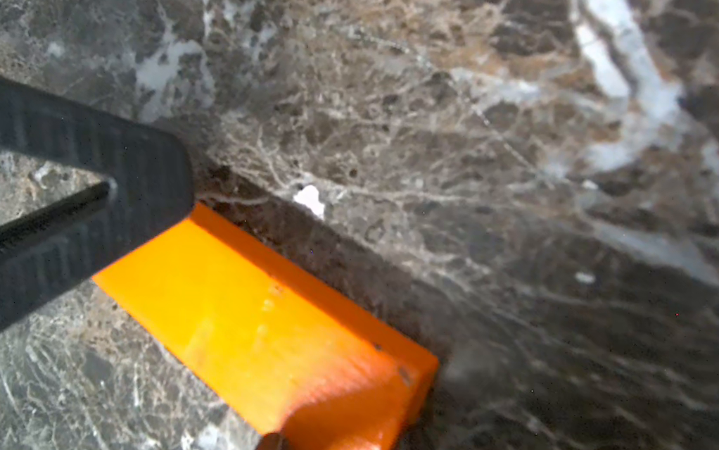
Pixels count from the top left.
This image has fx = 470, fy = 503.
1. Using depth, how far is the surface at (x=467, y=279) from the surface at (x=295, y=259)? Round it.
The distance is about 4 centimetres.
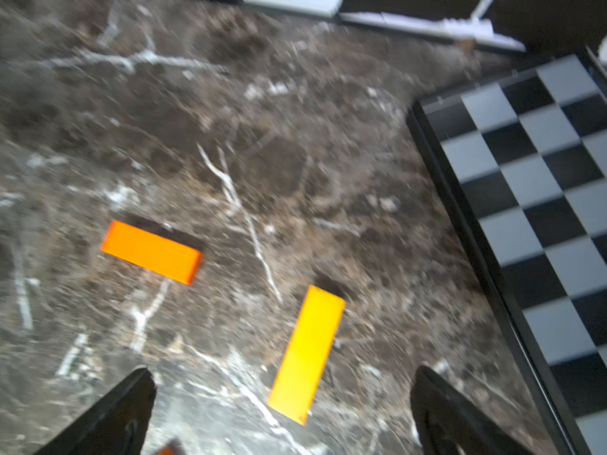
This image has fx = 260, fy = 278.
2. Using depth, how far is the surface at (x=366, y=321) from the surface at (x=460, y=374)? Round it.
The distance is about 8 centimetres.
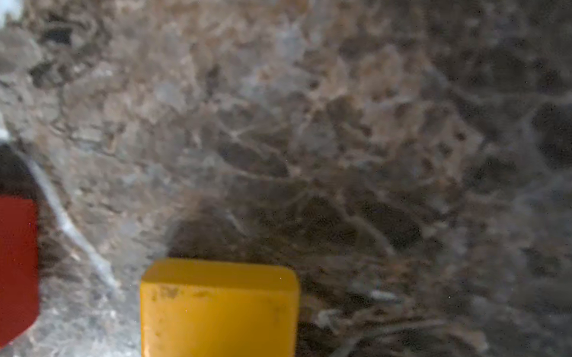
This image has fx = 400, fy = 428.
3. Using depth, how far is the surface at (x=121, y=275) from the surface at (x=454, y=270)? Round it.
The distance is about 7 centimetres.
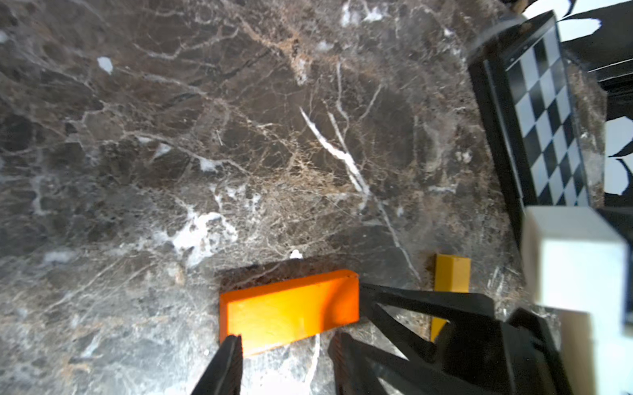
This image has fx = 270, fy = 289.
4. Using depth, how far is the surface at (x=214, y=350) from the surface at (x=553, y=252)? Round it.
The distance is about 16 centimetres.
